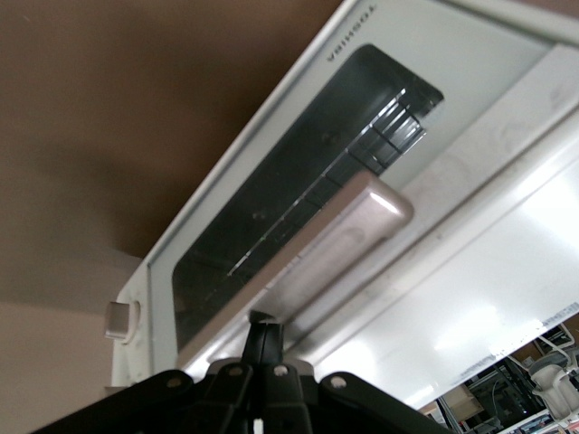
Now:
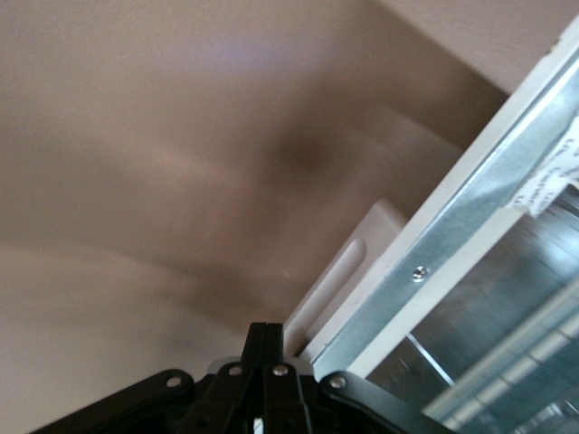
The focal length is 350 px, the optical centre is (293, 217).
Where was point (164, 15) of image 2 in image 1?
out of view
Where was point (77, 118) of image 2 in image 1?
out of view
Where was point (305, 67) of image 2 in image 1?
out of view
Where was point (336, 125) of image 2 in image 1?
out of view
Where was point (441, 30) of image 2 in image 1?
out of view
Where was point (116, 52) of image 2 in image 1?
out of view
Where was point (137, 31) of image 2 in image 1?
out of view
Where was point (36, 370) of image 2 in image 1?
out of view
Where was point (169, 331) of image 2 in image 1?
out of view
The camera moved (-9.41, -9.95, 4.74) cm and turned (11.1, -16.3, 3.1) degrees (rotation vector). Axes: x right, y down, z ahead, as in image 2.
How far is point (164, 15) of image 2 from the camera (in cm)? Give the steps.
Same point in image 1: out of view, so can't triangulate
Depth by eye ≈ 13.6 cm
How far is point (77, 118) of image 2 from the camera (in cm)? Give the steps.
Same point in image 1: out of view, so can't triangulate
Depth by eye ≈ 15.0 cm
